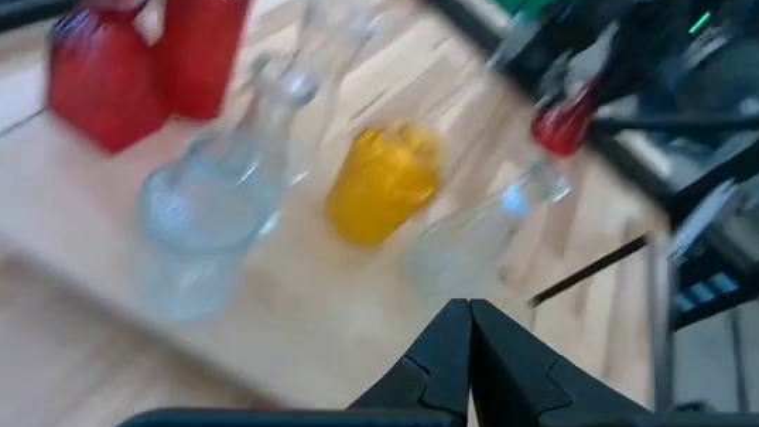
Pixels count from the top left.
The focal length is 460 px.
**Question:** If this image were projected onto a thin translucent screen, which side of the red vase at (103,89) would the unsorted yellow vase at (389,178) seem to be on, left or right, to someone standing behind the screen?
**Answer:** Left

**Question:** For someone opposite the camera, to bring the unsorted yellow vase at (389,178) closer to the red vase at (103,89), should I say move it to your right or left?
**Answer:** Right

